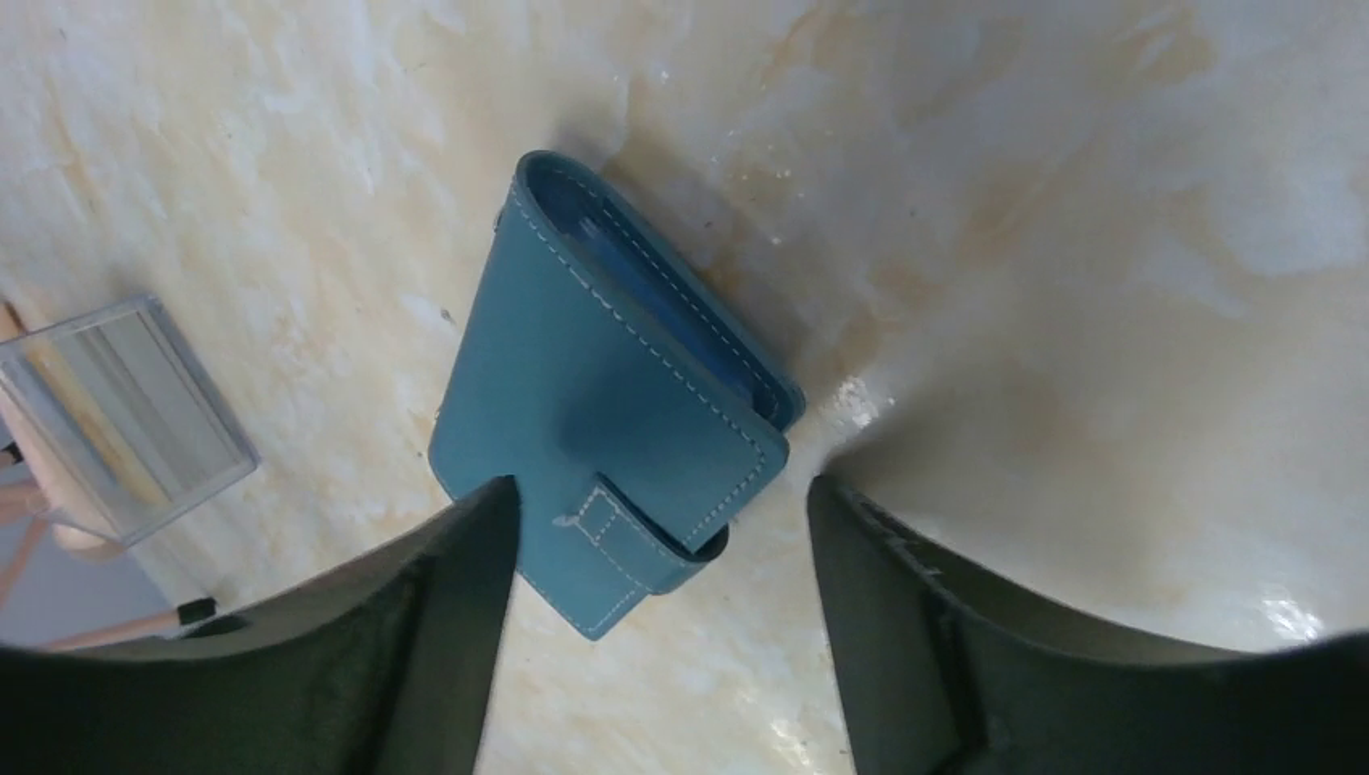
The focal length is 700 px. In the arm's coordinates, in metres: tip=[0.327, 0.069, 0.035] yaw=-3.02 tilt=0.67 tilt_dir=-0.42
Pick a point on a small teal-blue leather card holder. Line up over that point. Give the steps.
Small teal-blue leather card holder: at (620, 399)
Where the gripper would land: (666, 488)
Offset right in the picture ≈ -0.007 m
Offset up in the picture ≈ 0.022 m
Picture right, in the arm's axes = (cos(yaw), sin(yaw)) = (cos(-3.02), sin(-3.02)) = (-0.993, -0.121)
Picture up, in the arm's axes = (-sin(yaw), cos(yaw)) = (0.121, -0.993)
Move = offset right × picture right + offset up × picture up = -0.007 × (-0.993, -0.121) + 0.022 × (0.121, -0.993) = (0.010, -0.021) m
Goal = tip + move = (0.327, 0.069) + (0.010, -0.021) = (0.337, 0.048) m
Distance to move = √(0.010² + (-0.021)²) = 0.023 m
Lined up before moving (within 0.02 m)? 0.023 ≥ 0.02, so no
